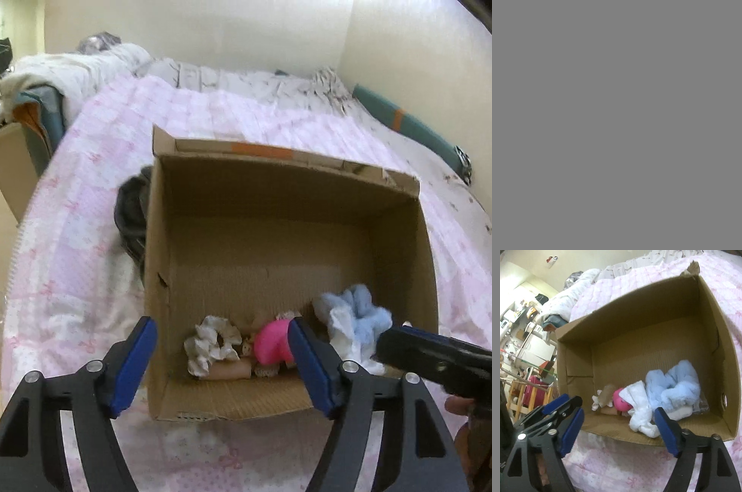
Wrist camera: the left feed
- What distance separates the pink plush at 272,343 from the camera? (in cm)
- Looks like 19.2 cm.
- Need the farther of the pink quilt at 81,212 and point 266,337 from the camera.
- The pink quilt at 81,212 is the more distant one.
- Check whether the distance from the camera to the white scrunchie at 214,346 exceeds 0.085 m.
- yes
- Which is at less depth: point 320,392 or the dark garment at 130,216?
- Point 320,392.
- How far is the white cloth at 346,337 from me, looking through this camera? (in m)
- Somewhere near 0.176 m.
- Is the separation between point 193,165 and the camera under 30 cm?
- yes
